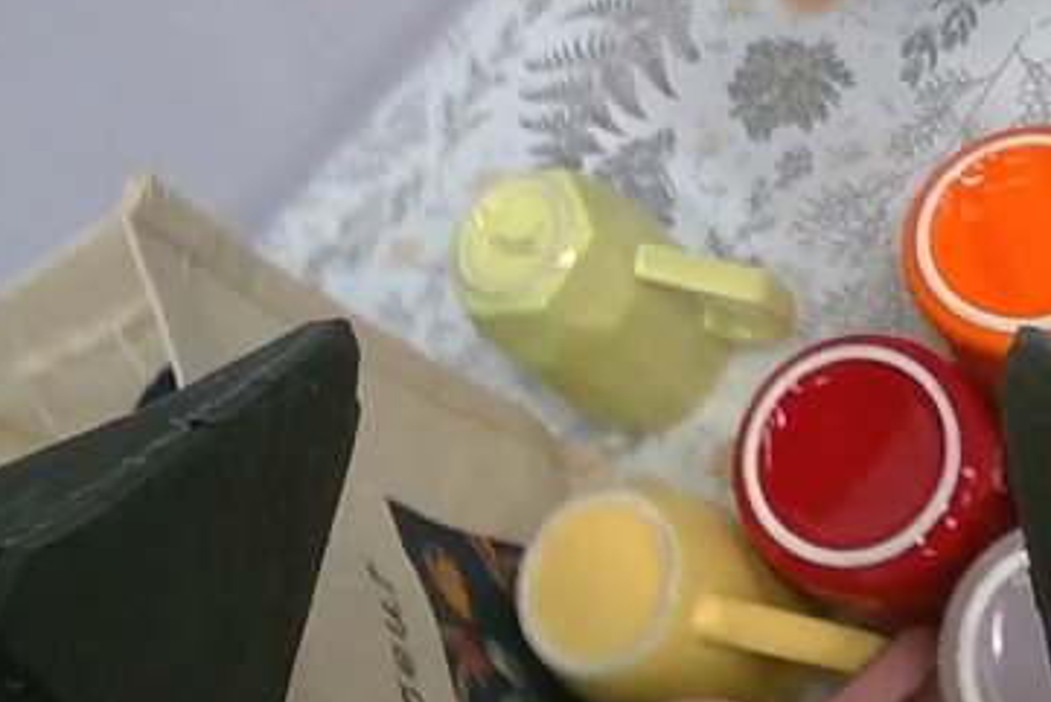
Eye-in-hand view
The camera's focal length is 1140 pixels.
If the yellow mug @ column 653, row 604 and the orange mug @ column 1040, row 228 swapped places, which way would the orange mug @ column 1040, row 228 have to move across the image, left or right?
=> left
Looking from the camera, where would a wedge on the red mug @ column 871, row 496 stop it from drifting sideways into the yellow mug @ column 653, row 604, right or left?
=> left
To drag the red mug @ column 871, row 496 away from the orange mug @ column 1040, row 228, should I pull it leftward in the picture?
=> yes
